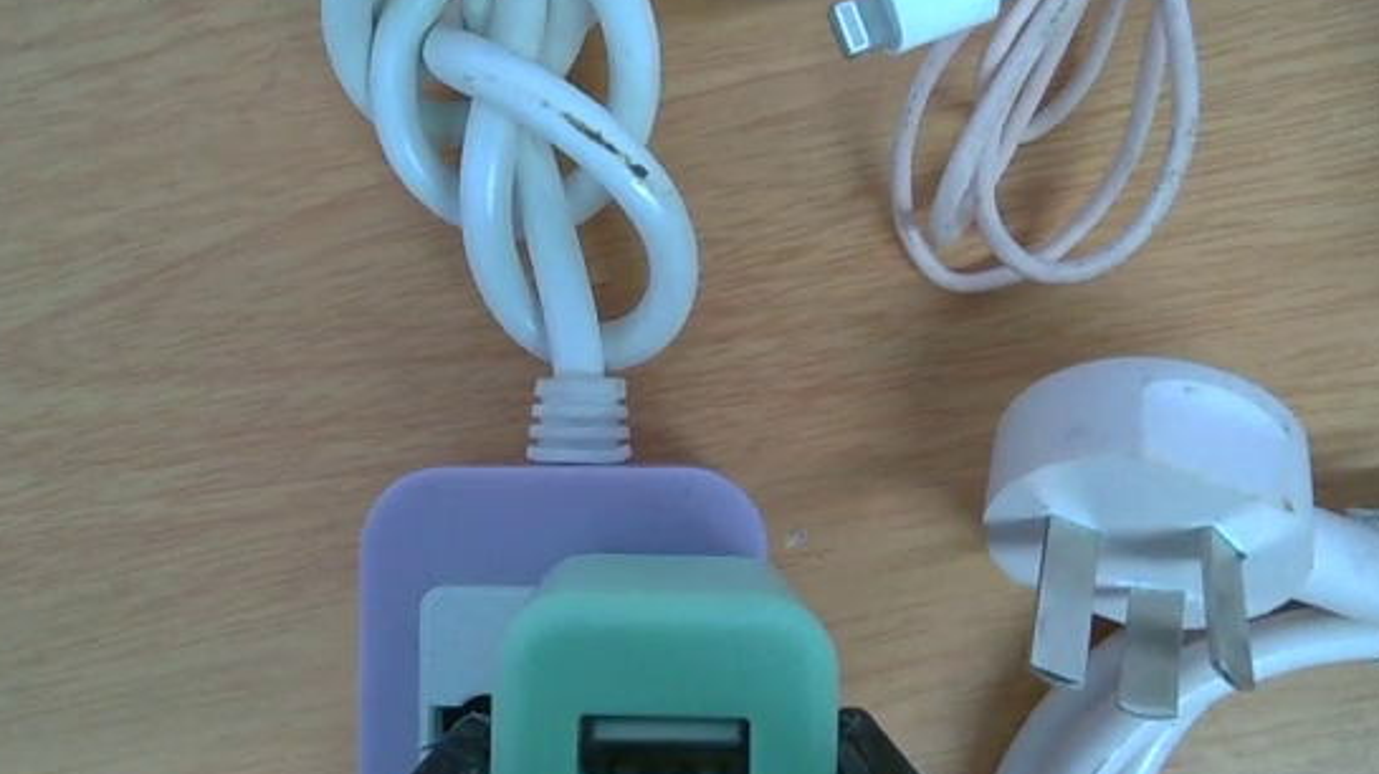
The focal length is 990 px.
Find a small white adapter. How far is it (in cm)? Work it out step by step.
Position in the image: (1152, 509)
Endpoints: (1136, 360), (1254, 683)
Span in the image = sqrt((1254 - 1136)^2 + (683 - 360)^2) = 344 px
True span: about 3.7 cm
Depth = focal length * true span / span in the image = 990 * 3.7 / 344 = 10.6 cm
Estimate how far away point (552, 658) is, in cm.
7.4
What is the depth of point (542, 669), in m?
0.07
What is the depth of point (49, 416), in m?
0.16
